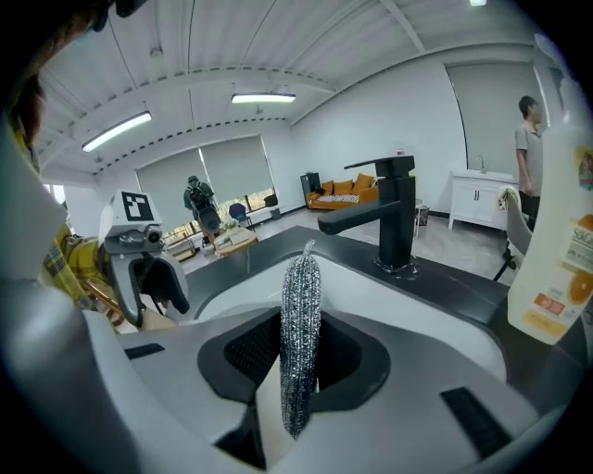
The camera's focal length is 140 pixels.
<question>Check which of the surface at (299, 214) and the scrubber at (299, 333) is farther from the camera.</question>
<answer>The surface at (299, 214).</answer>
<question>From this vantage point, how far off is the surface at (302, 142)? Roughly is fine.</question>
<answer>About 12 feet.</answer>
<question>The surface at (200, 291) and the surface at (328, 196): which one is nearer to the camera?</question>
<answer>The surface at (200, 291).</answer>
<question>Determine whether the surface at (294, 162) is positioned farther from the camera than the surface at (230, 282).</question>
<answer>Yes.</answer>
